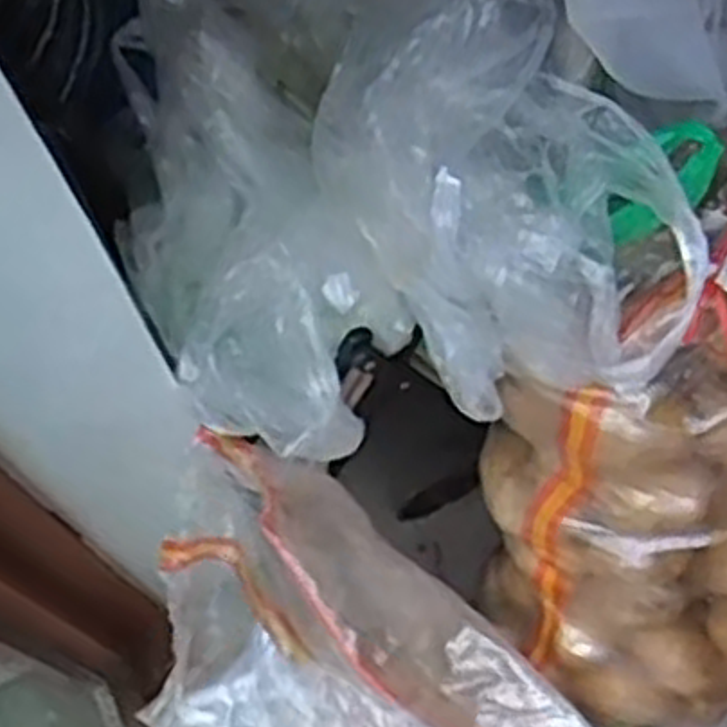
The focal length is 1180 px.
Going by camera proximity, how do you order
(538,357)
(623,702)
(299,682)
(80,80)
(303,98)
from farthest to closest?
(623,702) > (303,98) > (538,357) > (80,80) > (299,682)

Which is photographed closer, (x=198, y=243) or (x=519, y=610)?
(x=198, y=243)

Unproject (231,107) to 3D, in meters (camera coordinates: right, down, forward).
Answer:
(-0.084, -0.164, 0.765)

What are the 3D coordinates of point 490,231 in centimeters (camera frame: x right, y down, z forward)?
(7.4, -7.7, 68.3)

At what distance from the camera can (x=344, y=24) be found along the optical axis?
87.5 cm

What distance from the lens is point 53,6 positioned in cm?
60.8

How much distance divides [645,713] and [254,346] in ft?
1.588

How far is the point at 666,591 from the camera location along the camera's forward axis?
0.897 m

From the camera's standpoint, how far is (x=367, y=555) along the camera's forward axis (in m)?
0.966

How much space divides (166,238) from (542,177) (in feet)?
0.843

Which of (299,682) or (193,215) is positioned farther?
(193,215)

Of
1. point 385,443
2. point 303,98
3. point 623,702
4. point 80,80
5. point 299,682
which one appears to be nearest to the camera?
point 299,682

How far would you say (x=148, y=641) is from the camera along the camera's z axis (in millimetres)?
1191

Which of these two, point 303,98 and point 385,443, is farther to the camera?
point 385,443

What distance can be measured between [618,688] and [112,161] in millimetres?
585

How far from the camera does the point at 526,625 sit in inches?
41.72

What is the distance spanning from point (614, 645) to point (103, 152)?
21.77 inches

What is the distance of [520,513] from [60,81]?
1.535 ft

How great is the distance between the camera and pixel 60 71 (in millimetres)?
647

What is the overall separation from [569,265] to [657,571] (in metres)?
0.312

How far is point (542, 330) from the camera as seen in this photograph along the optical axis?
725mm

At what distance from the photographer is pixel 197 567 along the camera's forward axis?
97.2 cm

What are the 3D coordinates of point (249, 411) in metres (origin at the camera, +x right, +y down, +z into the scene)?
(-0.075, 0.032, 0.787)
